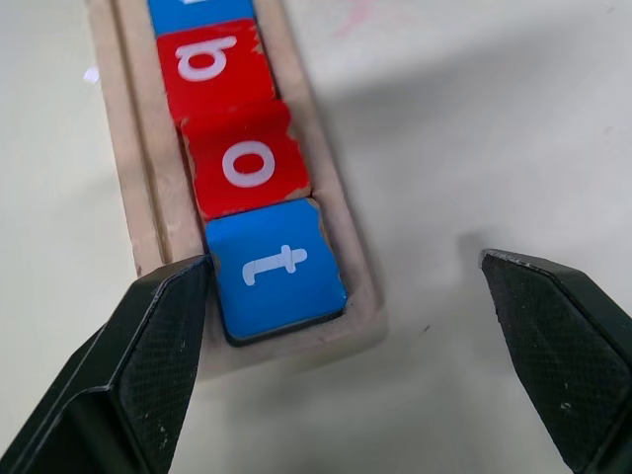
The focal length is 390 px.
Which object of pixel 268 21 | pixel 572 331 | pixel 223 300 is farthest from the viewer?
pixel 268 21

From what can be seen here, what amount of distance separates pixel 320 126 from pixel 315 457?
105 mm

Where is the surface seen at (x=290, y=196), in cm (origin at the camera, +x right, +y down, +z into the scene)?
(-0.6, -1.2, 11.2)

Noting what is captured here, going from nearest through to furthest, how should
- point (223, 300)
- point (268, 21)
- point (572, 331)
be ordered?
point (572, 331), point (223, 300), point (268, 21)

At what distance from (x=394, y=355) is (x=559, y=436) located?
0.053 meters

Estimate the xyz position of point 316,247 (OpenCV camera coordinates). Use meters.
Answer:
(0.002, 0.003, 0.109)

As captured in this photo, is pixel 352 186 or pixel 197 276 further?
pixel 352 186

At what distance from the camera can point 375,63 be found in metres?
0.148

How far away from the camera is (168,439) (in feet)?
0.230

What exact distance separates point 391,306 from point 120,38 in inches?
5.14

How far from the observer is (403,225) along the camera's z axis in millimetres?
132

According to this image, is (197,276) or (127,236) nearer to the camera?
(197,276)

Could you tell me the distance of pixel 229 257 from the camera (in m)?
0.107

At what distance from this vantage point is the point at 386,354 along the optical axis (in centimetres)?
12.0

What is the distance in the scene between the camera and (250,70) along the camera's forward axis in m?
0.122

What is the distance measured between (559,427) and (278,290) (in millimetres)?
67

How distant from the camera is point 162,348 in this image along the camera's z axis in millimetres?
69

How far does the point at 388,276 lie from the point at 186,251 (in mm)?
64

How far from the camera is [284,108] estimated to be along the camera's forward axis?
12.1 cm

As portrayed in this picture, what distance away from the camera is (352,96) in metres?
0.143

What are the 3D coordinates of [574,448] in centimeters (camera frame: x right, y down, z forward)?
(4.7, 3.7, 6.8)

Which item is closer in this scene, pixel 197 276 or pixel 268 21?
pixel 197 276

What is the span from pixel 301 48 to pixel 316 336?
0.345 feet
